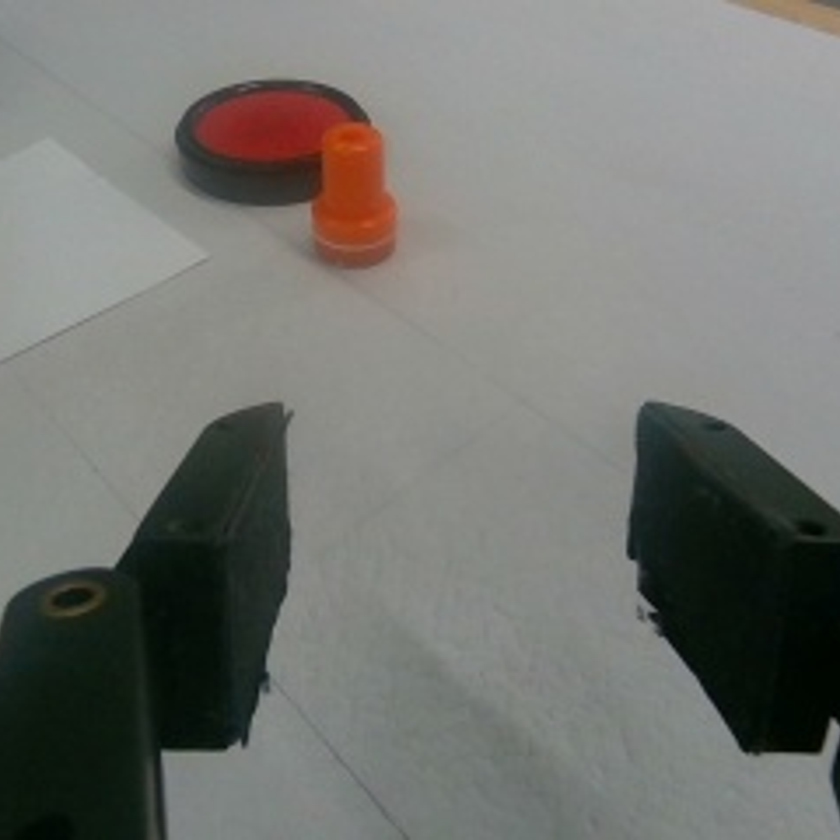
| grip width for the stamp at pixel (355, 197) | 1 in. |
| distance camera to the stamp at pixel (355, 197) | 9 in. |
